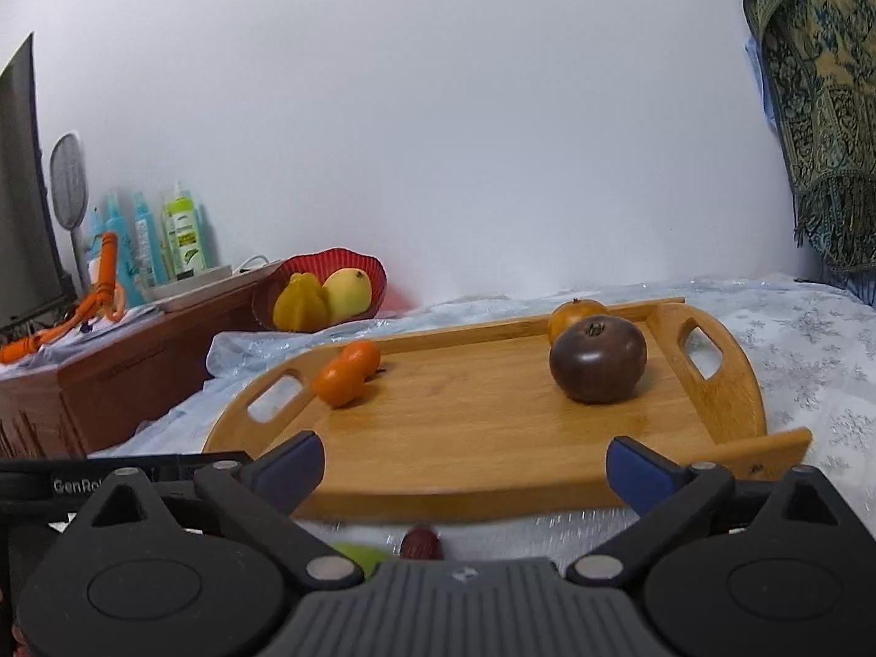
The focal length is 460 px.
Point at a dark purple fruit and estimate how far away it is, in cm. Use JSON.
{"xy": [600, 356], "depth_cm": 27.4}
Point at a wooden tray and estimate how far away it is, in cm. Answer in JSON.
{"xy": [466, 429], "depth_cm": 29.5}
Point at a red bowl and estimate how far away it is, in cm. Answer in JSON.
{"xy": [333, 256], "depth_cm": 76.5}
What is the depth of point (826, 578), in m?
0.043
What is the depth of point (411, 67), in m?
0.698
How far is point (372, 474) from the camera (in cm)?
26.2
